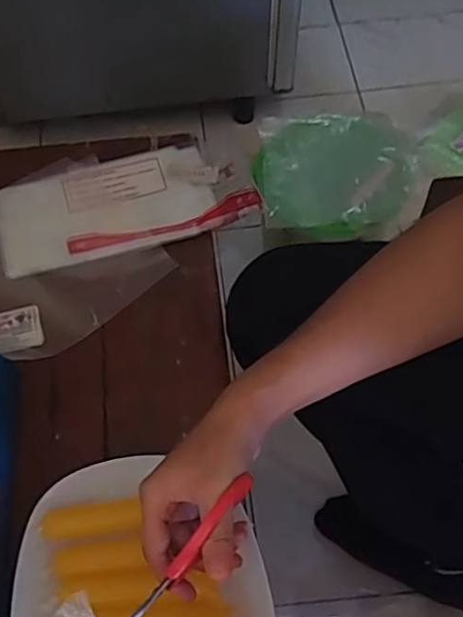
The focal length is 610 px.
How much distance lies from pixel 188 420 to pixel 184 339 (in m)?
0.085

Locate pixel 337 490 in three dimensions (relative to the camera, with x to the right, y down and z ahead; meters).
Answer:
(0.143, 0.252, 0.809)

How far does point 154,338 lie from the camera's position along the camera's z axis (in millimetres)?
596

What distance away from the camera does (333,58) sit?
4.836 feet

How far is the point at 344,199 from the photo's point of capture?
33.11 inches

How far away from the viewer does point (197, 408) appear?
55.7 centimetres

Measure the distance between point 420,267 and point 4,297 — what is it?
40.6 centimetres

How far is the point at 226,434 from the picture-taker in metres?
0.405

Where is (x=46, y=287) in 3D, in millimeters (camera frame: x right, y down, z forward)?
(-191, -17, 626)

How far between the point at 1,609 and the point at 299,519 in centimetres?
45.0

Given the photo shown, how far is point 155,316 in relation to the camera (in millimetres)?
608

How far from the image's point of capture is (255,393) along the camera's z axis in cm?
41.8

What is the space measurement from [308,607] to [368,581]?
0.282ft

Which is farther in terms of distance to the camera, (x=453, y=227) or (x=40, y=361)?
(x=40, y=361)

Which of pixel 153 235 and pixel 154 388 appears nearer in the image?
pixel 154 388

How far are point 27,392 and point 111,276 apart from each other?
15.0 cm

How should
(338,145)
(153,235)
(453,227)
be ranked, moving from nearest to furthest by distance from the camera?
(453,227) < (153,235) < (338,145)

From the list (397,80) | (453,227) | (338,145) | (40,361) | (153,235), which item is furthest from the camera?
(397,80)

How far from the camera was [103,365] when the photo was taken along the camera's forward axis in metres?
0.579

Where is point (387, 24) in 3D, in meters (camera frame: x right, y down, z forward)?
(0.316, -0.565, 1.362)

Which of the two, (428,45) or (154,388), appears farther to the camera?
(428,45)

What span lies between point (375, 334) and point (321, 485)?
0.443 metres

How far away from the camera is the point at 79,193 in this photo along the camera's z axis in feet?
2.217
